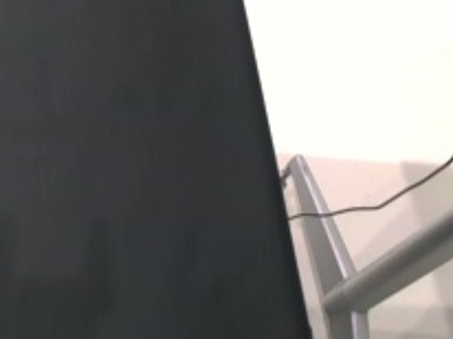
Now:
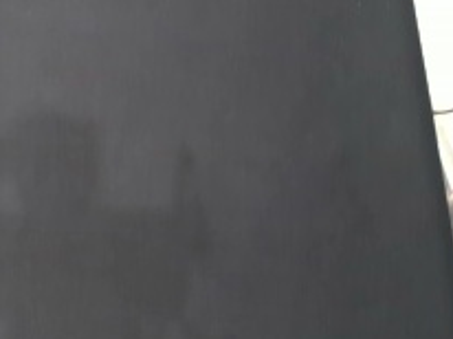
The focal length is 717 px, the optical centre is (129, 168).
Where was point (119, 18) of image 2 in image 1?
[23, 180]
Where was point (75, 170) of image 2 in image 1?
out of view
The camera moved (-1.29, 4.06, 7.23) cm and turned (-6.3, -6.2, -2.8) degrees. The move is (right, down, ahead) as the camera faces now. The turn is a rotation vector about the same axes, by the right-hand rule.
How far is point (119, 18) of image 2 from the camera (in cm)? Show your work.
In image 1: (23, 180)
Lens distortion: small
With the camera's turn undone = (23, 180) rotated by (6.3, 6.2, 2.8) degrees = (103, 98)
Shift in y = 98 - 18 = 80 px
Pixels from centre = 98 - 168 = -70 px
Depth = (focal length × move down - pixels from centre × move ahead) / shift = (717 × 4.06 - (-70) × 7.23) / 80 = (2911.02 - (-506.1)) / 80 = 3417.12 / 80 = 42.7 cm
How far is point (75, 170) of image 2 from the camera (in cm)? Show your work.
In image 1: out of view, so can't triangulate
Depth by eye ≈ 38.9 cm
